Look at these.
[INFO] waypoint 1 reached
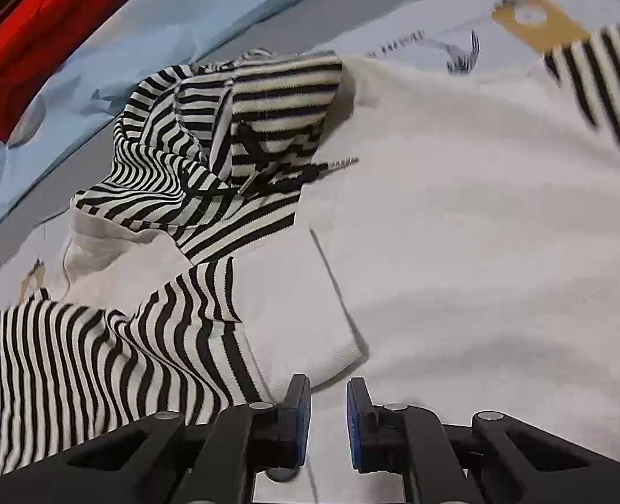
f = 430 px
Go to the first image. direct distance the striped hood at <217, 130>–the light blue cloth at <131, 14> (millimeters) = 403
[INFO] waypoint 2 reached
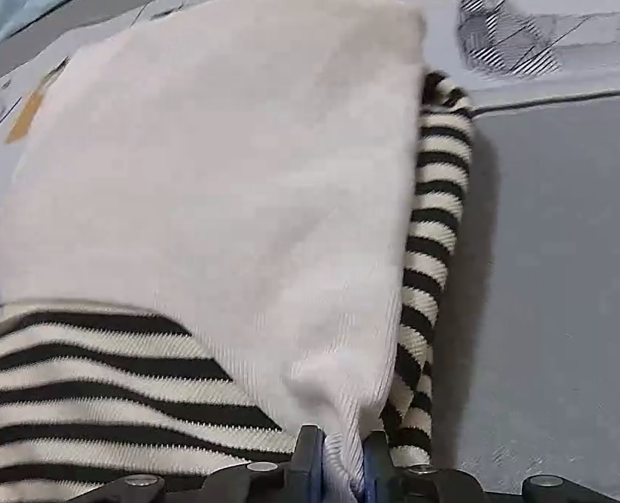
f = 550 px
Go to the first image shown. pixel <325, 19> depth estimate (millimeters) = 433
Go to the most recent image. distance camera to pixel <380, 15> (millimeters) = 231
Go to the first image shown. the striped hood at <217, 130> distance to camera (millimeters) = 316
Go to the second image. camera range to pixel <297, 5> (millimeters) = 231
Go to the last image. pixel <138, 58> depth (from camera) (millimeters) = 248
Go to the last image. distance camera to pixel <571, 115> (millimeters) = 263
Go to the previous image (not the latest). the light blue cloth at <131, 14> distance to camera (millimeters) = 541
